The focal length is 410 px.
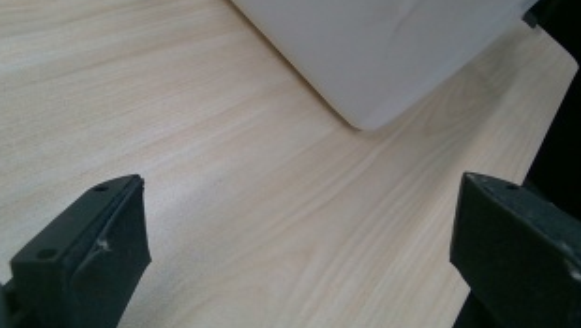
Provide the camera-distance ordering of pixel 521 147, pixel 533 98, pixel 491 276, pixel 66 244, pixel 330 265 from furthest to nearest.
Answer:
pixel 533 98 > pixel 521 147 > pixel 330 265 > pixel 491 276 > pixel 66 244

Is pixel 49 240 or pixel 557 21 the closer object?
pixel 49 240

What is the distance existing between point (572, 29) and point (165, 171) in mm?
578

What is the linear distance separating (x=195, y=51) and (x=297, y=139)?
0.076 m

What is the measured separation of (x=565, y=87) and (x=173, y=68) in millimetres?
449

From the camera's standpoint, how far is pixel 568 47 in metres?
0.552

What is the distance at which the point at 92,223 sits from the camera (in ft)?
0.242

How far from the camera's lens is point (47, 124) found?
0.161 m

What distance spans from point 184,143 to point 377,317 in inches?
4.73

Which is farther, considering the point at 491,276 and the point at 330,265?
the point at 330,265

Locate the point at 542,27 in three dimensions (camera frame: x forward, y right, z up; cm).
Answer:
(56.4, 33.3, 18.1)

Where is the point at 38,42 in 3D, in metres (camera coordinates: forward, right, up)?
(0.180, -0.116, 0.056)

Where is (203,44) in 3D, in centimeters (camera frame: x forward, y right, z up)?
(23.4, -5.1, 7.0)

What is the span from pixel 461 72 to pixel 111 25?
0.953 feet

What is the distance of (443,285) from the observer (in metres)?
0.215

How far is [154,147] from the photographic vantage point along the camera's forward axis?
0.181 metres

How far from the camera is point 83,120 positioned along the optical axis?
0.558 feet

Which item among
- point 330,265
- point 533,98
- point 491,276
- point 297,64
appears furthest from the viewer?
point 533,98

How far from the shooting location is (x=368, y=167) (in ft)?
0.793

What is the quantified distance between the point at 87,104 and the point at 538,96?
415 millimetres

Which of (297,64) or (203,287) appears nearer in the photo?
(203,287)

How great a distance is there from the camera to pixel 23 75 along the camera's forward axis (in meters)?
0.167

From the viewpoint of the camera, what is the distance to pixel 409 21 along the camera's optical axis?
0.645 ft
